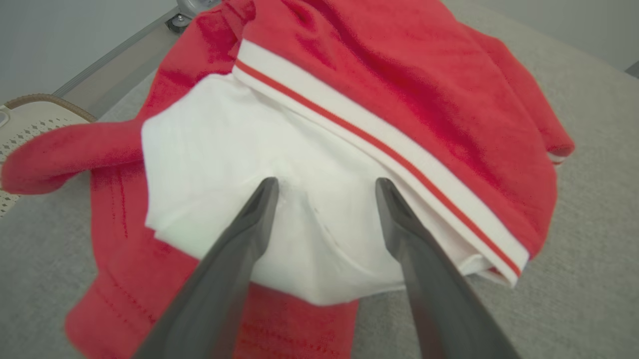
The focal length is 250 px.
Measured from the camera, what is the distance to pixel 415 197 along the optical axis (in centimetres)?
10.7

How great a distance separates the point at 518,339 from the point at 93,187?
21.3cm

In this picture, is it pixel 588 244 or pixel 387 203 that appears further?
pixel 588 244

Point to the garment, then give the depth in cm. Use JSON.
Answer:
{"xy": [400, 89], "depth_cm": 12.3}

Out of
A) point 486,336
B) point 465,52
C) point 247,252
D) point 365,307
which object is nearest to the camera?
point 486,336

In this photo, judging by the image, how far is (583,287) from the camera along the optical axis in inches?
4.37

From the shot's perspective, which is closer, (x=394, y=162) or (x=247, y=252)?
(x=247, y=252)

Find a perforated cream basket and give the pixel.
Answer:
[25, 125]

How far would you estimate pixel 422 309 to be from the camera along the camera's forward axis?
2.52 inches

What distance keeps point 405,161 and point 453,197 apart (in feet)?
0.080

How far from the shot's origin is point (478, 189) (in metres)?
0.103

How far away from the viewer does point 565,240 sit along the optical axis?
121 mm

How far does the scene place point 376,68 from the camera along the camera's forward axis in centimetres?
12.5

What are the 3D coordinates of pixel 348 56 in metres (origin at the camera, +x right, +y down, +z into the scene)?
(0.015, -0.061, 0.128)

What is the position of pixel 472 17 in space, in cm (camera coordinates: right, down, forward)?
(14.6, -14.7, 22.6)

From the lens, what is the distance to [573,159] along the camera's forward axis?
0.480 feet

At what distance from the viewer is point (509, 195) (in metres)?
0.104

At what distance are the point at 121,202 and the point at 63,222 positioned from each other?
0.111 ft

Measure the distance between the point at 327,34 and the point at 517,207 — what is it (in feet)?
0.406
